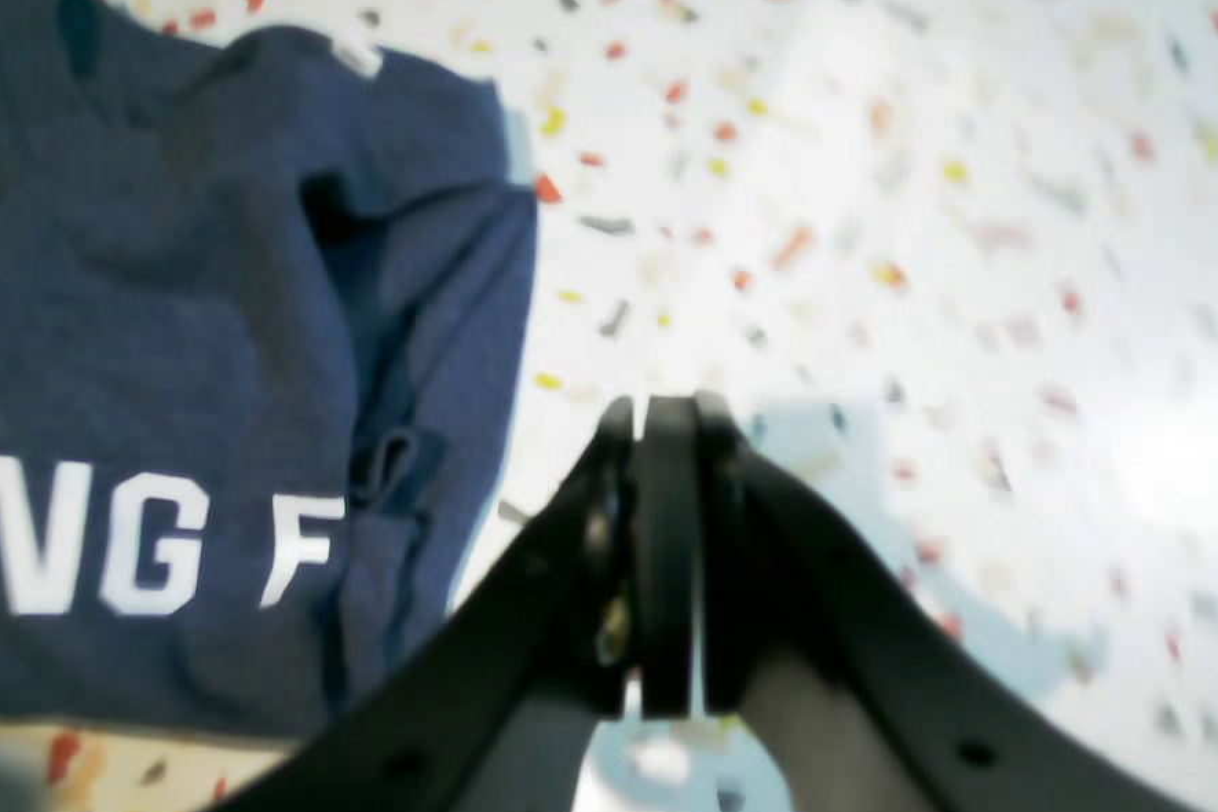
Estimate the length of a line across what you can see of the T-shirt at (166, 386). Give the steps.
True size ≈ 23.6 cm
Opposite edges: (87, 719), (251, 34)
Apparent size = √((251 - 87)² + (719 - 34)²) = 704 px
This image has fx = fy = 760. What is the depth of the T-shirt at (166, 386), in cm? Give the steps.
Distance from the camera = focal length × true size / apparent size = 760 × 23.6 / 704 = 25.5 cm
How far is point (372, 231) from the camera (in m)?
0.256
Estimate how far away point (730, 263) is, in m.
0.252
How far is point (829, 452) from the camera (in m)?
0.240
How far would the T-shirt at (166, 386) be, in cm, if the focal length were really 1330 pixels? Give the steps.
Distance from the camera = focal length × true size / apparent size = 1330 × 23.6 / 704 = 44.6 cm
